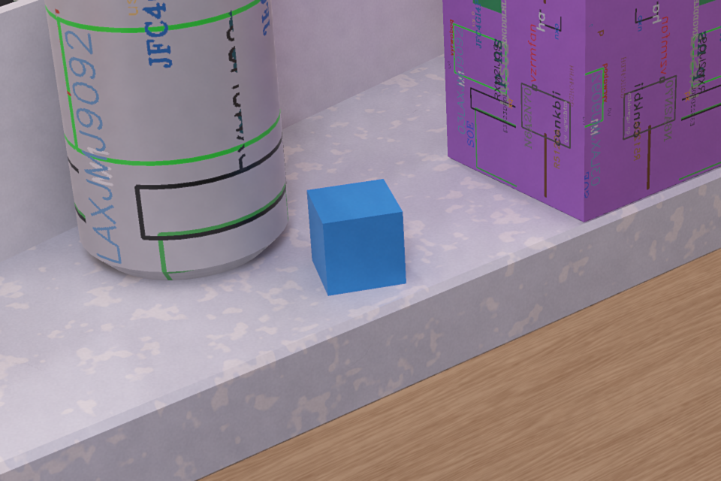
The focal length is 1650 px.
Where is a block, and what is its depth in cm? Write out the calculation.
Position in the image: (357, 237)
Endpoints: (349, 183), (365, 290)
Apparent size = √((365 - 349)² + (290 - 183)²) = 108 px
Physical size ≈ 3.2 cm
Depth = focal length × physical size / apparent size = 1650 × 3.2 / 108 = 48.9 cm
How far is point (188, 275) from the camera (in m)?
0.481
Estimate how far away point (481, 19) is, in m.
0.512
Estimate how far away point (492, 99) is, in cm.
52.0
